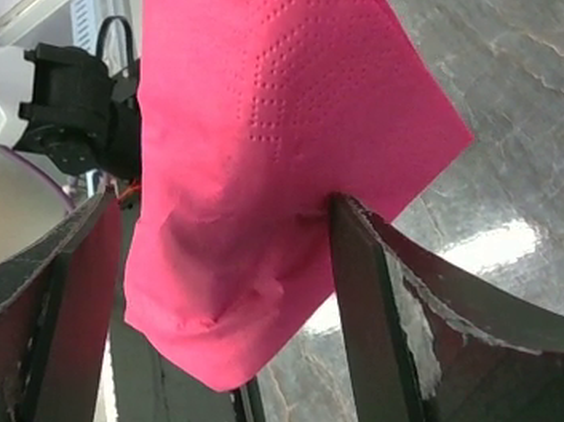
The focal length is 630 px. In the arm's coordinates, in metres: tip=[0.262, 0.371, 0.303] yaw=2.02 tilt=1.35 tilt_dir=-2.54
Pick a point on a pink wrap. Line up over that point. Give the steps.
Pink wrap: at (289, 96)
Going straight down, the gripper lands at: (224, 210)
Gap right in the image ≈ 0.029 m
Gap up in the image ≈ 0.014 m
Image right, in the arm's axes = (cos(yaw), sin(yaw)) = (cos(2.02), sin(2.02)) = (-0.434, 0.901)
Image up, in the arm's axes = (-sin(yaw), cos(yaw)) = (-0.901, -0.434)
Move = gap right * image right + gap up * image up = 0.029 * (-0.434, 0.901) + 0.014 * (-0.901, -0.434) = (-0.025, 0.020) m
Target = tip + move = (0.262, 0.371) + (-0.025, 0.020) = (0.237, 0.391) m
Length of the move = sqrt((-0.025)^2 + 0.020^2) = 0.032 m
Lined up before moving (within 0.02 m)? 0.032 >= 0.02, so no
